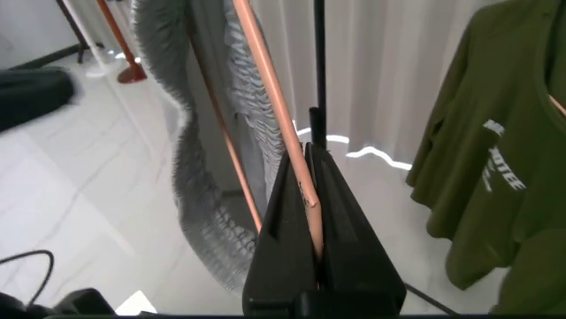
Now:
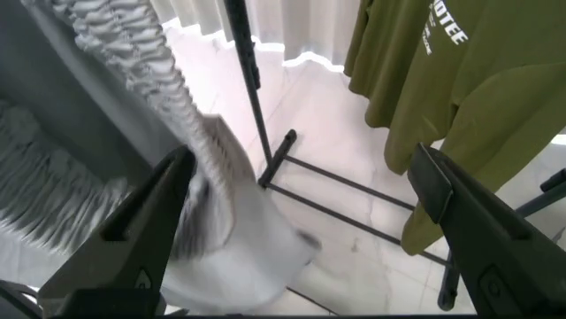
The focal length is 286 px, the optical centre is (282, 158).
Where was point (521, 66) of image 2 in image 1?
out of view
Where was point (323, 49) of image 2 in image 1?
[385, 146]
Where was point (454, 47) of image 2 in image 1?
[512, 191]
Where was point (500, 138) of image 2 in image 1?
[563, 287]
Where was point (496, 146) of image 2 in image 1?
[560, 293]
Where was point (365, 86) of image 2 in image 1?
[428, 198]
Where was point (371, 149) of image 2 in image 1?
[431, 251]
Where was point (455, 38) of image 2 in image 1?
[513, 184]
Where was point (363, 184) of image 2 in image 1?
[419, 290]
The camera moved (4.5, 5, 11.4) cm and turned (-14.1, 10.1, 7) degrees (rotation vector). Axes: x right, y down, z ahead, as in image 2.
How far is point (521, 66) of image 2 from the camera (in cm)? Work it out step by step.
In image 1: out of view, so can't triangulate
Depth ~ 29.2 cm
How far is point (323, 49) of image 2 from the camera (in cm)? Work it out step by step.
In image 1: (385, 146)
Lens distortion: small
Without the rotation = (385, 146) rotated by (14.1, -10.1, -7) degrees = (328, 66)
Disparity in y = 66 - 49 = 17 px
Pixels from centre = 66 - 158 = -92 px
Depth = (focal length * move down - pixels from centre * move ahead) / disparity = (286 * 5 - (-92) * 11.4) / 17 = (1430 - (-1048.8)) / 17 = 2478.8 / 17 = 145.8 cm
